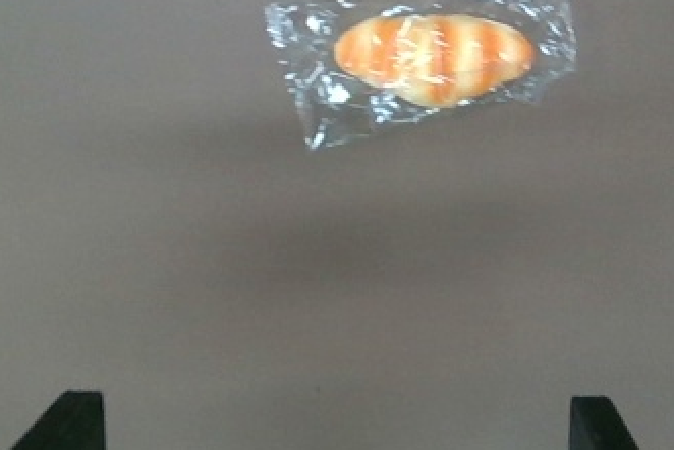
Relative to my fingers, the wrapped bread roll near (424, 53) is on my right.
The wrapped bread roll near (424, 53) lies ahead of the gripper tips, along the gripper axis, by 36.1 centimeters.
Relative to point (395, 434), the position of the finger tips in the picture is higher.
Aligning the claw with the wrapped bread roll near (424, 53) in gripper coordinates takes 3.6 centimeters to the right and 3.2 centimeters up.
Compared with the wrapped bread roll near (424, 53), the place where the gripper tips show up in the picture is lower.
